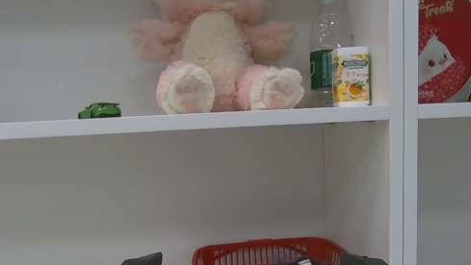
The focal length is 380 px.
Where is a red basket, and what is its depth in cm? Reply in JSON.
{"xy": [244, 261], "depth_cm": 71.3}
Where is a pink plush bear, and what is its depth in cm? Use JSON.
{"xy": [212, 0], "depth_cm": 55.8}
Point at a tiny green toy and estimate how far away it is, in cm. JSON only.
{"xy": [96, 109], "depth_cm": 50.6}
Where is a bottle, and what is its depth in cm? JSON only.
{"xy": [330, 32], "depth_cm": 55.2}
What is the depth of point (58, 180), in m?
0.670
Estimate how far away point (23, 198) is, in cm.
66.7
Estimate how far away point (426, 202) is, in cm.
76.1
